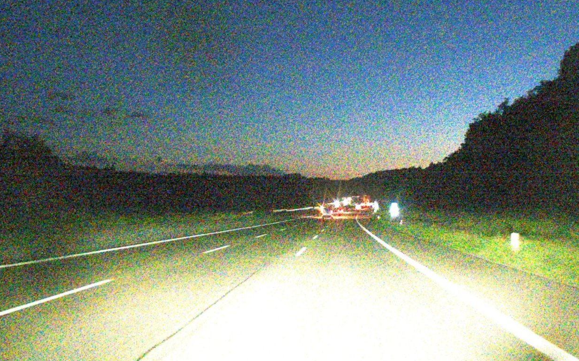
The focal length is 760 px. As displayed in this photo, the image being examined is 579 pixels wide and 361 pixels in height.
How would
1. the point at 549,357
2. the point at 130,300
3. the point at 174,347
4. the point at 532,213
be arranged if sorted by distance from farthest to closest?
1. the point at 532,213
2. the point at 130,300
3. the point at 174,347
4. the point at 549,357

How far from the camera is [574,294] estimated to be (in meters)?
15.2

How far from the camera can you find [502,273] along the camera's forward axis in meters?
20.8

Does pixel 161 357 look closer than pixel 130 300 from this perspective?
Yes

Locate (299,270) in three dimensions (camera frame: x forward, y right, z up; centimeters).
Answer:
(2109, 29, -240)

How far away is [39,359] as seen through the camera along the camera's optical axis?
8080 millimetres

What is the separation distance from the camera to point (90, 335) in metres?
9.69

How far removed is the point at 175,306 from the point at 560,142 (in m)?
68.0

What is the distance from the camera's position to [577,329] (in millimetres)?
10436

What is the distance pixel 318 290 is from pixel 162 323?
5.44 m

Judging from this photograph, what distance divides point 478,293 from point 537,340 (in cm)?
597

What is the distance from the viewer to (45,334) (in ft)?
32.0

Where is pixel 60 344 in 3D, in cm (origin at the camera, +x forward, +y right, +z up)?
(910, -269, -185)

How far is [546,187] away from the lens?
44452 mm

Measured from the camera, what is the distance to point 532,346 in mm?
9045

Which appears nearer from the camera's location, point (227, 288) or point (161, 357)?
point (161, 357)

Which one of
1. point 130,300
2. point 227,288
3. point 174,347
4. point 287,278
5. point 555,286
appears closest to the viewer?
point 174,347

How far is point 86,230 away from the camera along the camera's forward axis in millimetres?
30147

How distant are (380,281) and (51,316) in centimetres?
869

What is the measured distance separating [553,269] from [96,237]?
18.8 meters

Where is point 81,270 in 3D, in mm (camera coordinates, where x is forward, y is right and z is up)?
(20368, -5448, -2272)

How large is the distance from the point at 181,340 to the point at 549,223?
28.5 m
